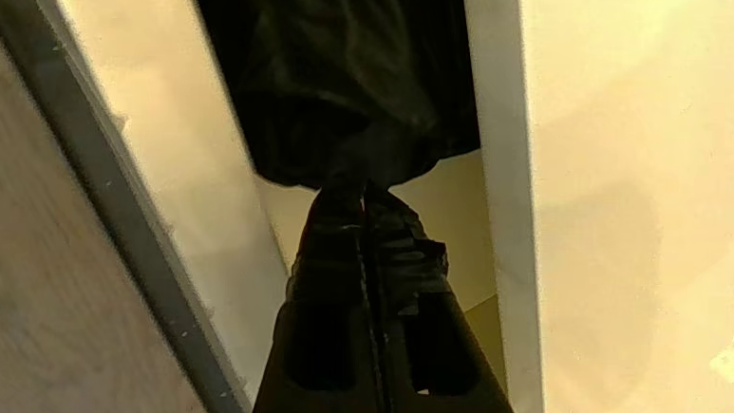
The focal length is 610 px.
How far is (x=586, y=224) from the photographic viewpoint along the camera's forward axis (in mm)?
163

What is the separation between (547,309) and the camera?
0.17m

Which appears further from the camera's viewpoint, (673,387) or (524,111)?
(673,387)

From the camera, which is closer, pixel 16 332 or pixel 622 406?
pixel 622 406

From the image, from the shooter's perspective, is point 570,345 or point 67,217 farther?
point 67,217

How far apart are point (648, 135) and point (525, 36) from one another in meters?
0.06

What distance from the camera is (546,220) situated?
0.506ft

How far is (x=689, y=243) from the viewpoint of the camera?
196mm

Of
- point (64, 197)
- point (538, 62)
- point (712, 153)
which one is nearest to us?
point (538, 62)

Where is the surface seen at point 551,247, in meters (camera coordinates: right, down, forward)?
(0.046, 0.011, 0.160)

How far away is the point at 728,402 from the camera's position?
27.7 cm

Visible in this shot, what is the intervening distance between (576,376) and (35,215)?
0.47 m

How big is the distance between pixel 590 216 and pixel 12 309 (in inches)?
20.83

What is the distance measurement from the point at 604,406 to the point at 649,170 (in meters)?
0.09

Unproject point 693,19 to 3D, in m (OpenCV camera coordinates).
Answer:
(0.074, -0.043, 0.149)

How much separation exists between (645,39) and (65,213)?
49.6 centimetres

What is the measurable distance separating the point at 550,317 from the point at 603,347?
0.116 ft

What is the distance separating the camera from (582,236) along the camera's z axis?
164 mm

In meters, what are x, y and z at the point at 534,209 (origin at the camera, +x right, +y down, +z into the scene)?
(0.039, 0.001, 0.150)

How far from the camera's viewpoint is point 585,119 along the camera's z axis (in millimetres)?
145

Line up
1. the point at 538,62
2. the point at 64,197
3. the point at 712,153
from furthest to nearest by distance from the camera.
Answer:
the point at 64,197 > the point at 712,153 > the point at 538,62

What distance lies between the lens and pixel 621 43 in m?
0.14

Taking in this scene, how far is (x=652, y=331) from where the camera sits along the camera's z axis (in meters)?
0.21
